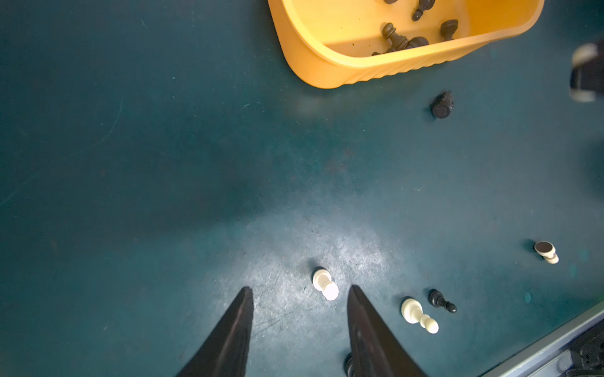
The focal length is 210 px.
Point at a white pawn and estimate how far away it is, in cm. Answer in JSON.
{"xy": [324, 283], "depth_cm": 18.6}
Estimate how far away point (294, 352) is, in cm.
18.7
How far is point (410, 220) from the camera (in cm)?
21.8
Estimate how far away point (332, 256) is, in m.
0.198
